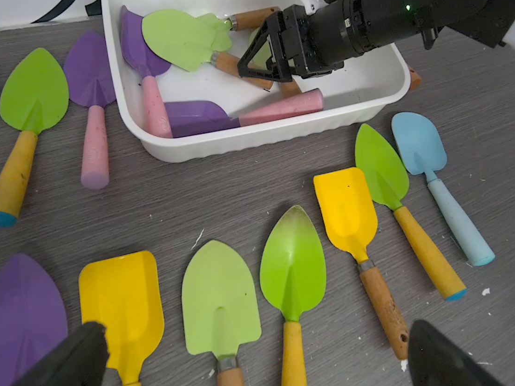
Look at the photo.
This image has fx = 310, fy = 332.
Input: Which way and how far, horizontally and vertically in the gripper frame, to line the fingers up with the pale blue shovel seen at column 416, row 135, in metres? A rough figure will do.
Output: 0.23 metres right, 0.08 metres down
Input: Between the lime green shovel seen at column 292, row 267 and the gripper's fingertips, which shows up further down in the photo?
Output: The gripper's fingertips
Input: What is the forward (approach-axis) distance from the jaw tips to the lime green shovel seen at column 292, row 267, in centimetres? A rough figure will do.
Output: Roughly 19 centimetres
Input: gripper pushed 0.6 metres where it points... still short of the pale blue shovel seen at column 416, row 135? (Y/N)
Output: N
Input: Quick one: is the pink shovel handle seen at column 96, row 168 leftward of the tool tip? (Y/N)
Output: Y
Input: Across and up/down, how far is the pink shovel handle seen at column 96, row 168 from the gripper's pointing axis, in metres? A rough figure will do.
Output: 0.16 metres left, 0.06 metres down
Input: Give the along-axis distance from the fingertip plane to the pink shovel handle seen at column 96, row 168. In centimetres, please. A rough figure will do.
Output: Roughly 22 centimetres
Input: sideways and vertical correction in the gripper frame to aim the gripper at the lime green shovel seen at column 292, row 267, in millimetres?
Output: 45 millimetres right, 154 millimetres down
